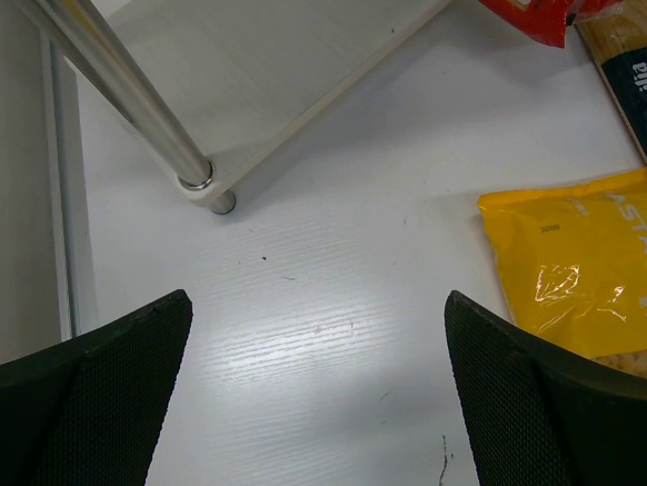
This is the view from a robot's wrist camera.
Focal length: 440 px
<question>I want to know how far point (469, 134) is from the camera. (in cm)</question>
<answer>41.3</answer>
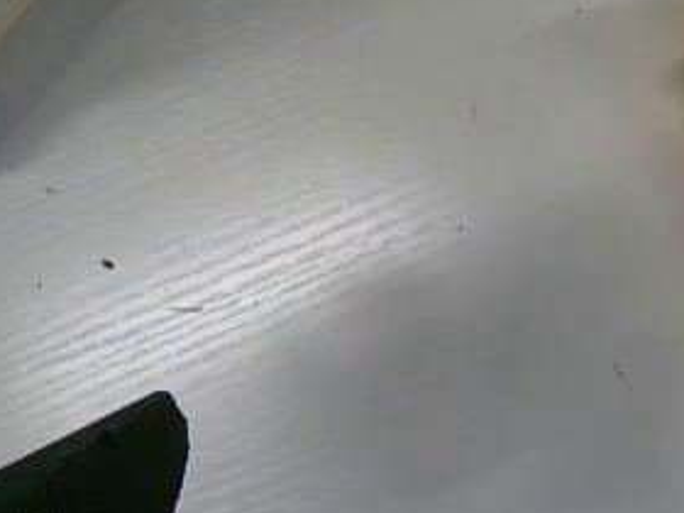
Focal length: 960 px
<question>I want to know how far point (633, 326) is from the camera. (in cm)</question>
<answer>32.2</answer>
